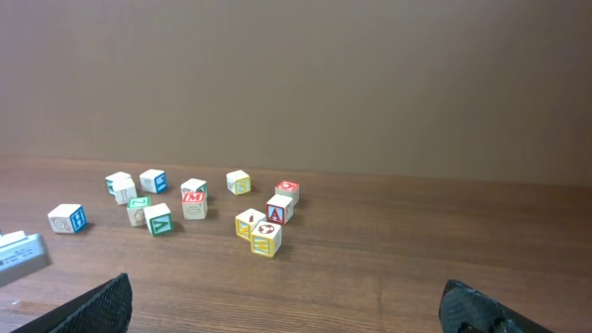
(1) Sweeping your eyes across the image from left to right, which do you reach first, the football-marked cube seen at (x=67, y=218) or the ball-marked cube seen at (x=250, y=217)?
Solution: the football-marked cube
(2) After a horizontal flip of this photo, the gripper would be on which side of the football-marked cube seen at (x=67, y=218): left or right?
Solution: left
